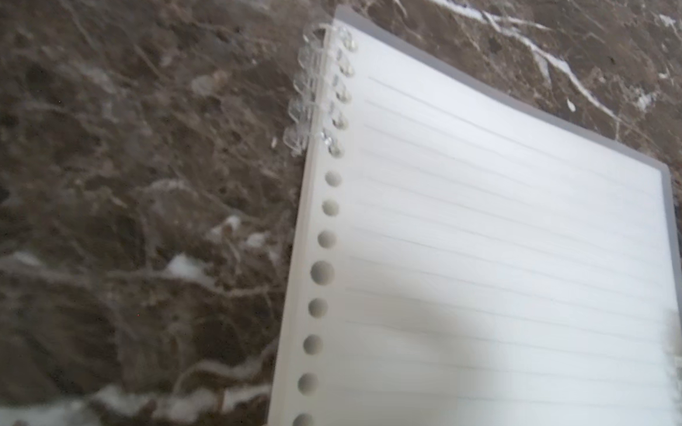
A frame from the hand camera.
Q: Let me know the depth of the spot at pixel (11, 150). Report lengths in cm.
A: 11.3 cm
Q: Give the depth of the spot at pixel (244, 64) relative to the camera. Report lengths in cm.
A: 14.0 cm
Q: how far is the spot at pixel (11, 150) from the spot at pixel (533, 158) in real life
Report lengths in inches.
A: 6.7 in
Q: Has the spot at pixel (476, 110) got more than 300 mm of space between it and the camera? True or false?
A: False
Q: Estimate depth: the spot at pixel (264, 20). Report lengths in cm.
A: 14.8 cm
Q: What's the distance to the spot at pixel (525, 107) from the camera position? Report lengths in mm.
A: 174 mm
